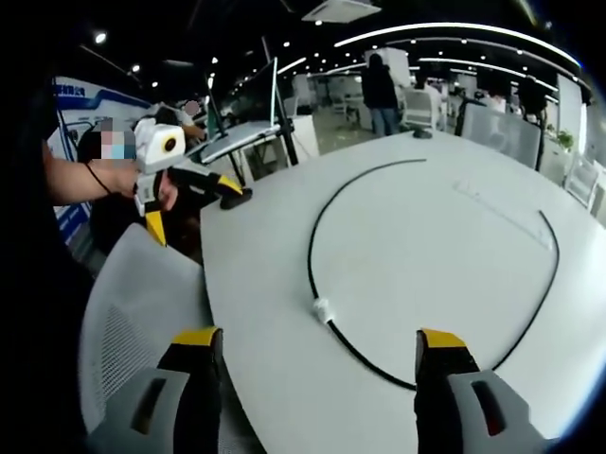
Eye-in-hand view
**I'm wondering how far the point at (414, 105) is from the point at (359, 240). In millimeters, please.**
2677

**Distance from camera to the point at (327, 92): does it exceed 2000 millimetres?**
yes

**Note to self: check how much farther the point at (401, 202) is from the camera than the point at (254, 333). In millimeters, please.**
153

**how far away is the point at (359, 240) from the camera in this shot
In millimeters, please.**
324

